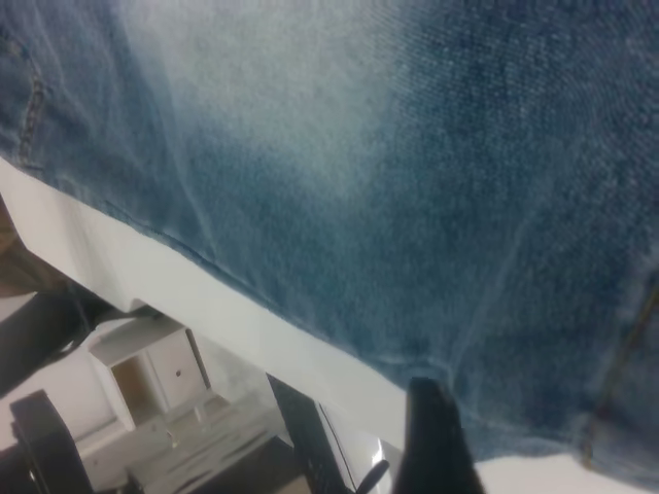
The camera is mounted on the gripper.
Is the camera more than 0.3 meters away from the denim leg at x=392, y=175? Write 1 for yes and 0 for no.

0

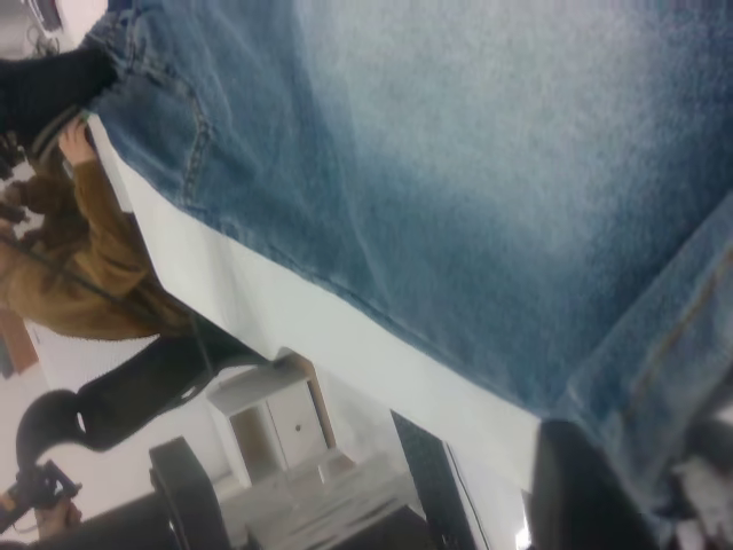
Is the camera more than 0.4 meters away from the leg at x=481, y=172? Write 1 for yes and 0 for no.

0

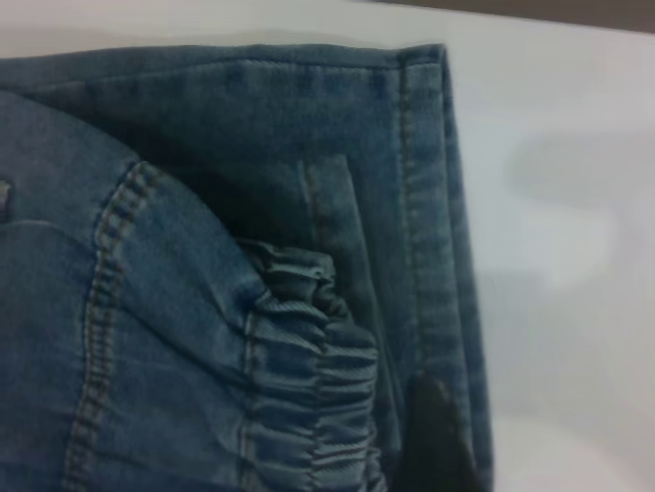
Is the camera more than 0.43 meters away from point x=649, y=87? Write 1 for yes and 0 for no.

0

